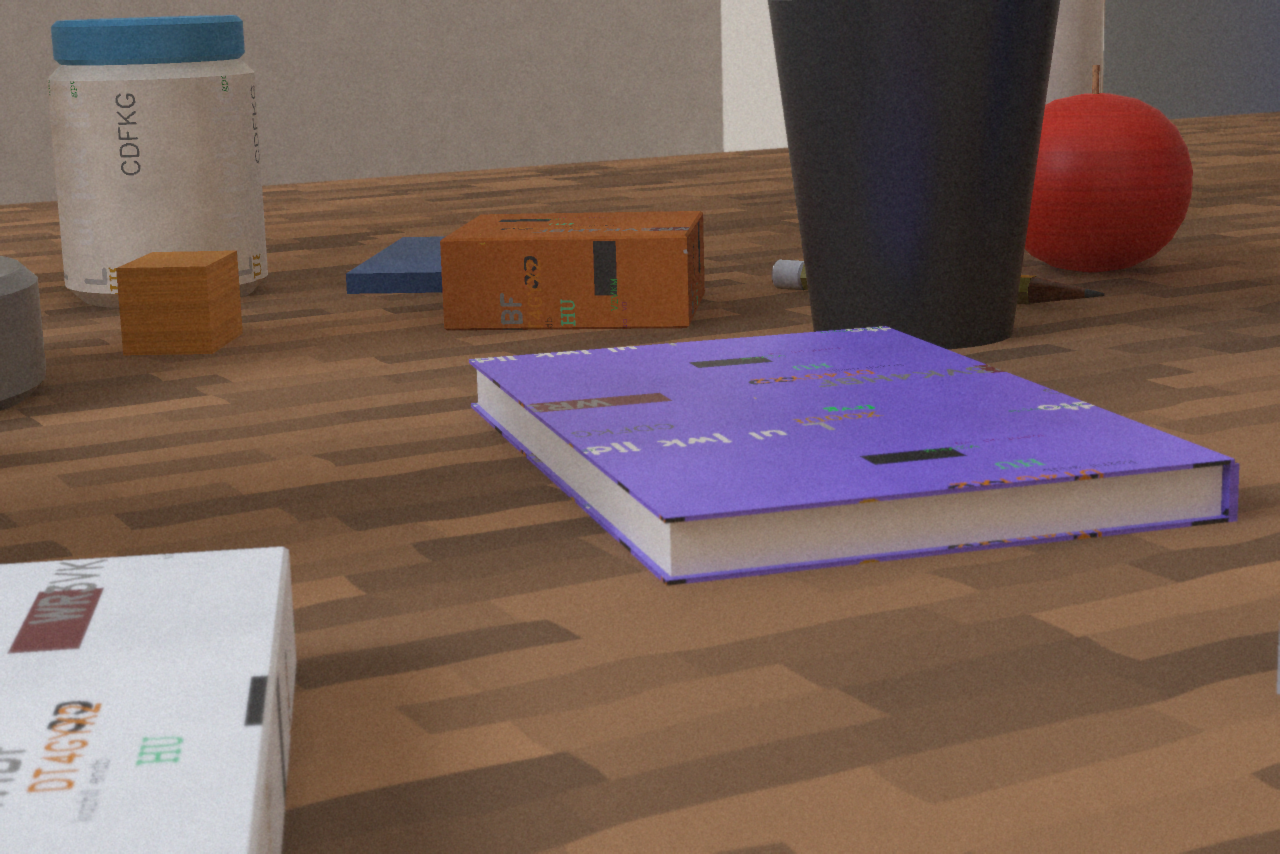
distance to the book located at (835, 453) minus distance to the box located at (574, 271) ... -22.7 cm
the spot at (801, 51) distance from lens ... 57.9 cm
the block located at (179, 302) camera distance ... 61.4 cm
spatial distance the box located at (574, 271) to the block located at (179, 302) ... 12.1 cm
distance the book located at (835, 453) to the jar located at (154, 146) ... 36.3 cm
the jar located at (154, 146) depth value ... 69.3 cm
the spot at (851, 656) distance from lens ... 32.7 cm
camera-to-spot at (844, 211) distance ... 58.4 cm
